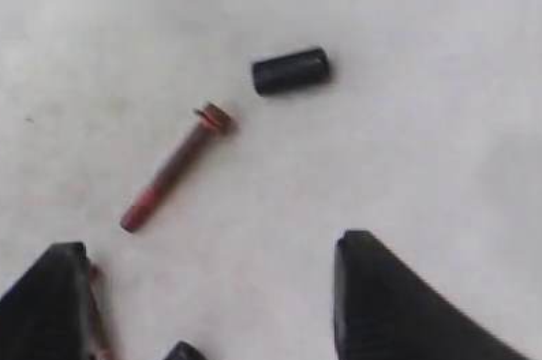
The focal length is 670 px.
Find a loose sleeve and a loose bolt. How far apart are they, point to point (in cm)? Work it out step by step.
Loose sleeve: pixel (292, 71), depth ≈ 33.6 cm
Loose bolt: pixel (172, 167), depth ≈ 34.4 cm
Difference across the image ≈ 7.8 cm
Depth difference = 34.4 - 33.6 = 0.8 cm
Straight-line distance = √(difference across the image² + depth difference²) = √(7.8² + 0.8²) = 7.8 cm
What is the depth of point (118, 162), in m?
0.367
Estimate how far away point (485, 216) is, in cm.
27.9
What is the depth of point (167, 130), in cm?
36.3
